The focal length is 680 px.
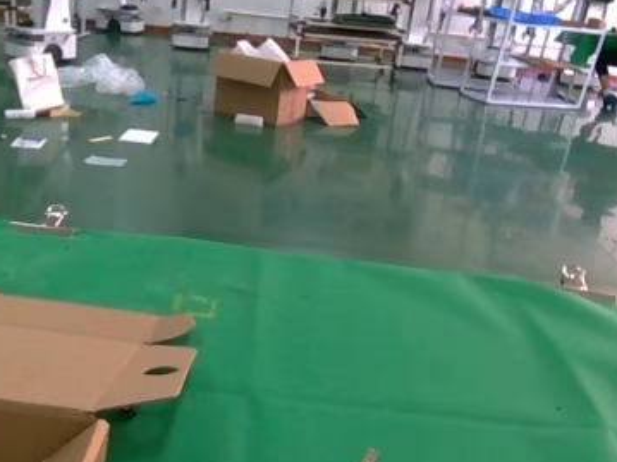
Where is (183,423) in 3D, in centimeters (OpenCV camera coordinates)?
(-8.5, 13.1, 44.7)

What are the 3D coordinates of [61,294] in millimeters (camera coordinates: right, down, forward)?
(-224, 57, 587)

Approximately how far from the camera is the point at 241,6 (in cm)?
563.2

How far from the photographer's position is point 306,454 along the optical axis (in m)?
0.44

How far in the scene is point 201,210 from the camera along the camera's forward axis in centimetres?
282.7

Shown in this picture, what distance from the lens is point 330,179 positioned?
336.2 cm

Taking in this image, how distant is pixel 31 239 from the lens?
678mm

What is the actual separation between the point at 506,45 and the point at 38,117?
332.8 cm

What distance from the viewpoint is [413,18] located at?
536.6 centimetres

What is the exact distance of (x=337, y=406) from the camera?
0.49 m

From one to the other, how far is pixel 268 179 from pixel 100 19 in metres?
3.25

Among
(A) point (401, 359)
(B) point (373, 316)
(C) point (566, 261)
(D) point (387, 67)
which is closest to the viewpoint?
(A) point (401, 359)

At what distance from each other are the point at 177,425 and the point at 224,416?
34 millimetres

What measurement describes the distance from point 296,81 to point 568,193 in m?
1.59

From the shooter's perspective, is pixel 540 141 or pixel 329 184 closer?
pixel 329 184

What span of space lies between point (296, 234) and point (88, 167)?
1.07 meters

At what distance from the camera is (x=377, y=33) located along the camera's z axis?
209.79 inches

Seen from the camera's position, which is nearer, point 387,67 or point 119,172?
point 119,172

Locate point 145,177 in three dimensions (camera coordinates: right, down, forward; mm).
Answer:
(-752, -245, 3051)

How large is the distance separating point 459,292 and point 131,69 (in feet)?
14.69

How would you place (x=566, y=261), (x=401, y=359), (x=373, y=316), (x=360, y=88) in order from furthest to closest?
(x=360, y=88), (x=566, y=261), (x=373, y=316), (x=401, y=359)

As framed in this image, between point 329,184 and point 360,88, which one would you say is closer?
point 329,184

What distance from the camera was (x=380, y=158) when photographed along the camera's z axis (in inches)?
147.72
